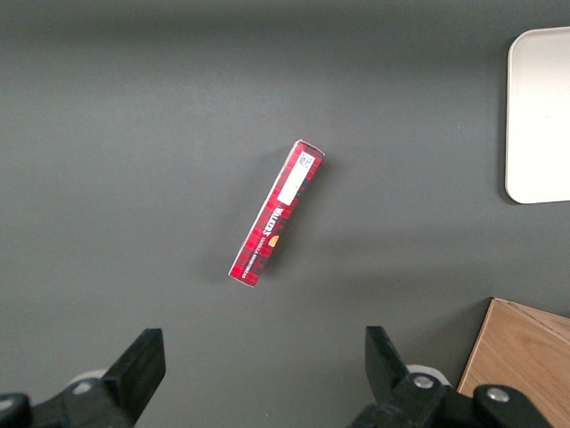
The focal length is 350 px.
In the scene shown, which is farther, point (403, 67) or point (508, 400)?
point (403, 67)

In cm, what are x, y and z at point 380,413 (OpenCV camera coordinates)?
(2.3, 4.7, 8.4)

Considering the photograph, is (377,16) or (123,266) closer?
(377,16)

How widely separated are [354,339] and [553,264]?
1.183 feet

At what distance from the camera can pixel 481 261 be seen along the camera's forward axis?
1.888ft

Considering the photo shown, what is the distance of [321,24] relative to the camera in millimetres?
516

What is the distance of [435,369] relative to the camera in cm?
61.6

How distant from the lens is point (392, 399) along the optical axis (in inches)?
3.56

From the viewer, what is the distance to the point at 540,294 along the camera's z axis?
1.923 ft

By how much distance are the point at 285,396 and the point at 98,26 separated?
666 millimetres

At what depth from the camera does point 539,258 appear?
578mm

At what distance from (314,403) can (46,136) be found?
625 mm

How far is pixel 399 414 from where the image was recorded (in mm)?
84

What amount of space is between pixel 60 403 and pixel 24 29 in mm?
621

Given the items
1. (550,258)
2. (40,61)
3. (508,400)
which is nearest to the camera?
(508,400)

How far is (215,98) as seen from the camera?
1.737 feet

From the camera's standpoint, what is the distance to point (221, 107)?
0.531m

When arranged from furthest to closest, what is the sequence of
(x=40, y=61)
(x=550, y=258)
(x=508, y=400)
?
(x=550, y=258)
(x=40, y=61)
(x=508, y=400)

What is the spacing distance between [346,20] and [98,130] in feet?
1.363

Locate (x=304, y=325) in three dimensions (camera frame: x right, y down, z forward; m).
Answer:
(0.028, 0.180, 0.586)

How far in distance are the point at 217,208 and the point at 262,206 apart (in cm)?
7.2

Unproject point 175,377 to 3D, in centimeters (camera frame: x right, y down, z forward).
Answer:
(-19.6, 27.8, 60.2)
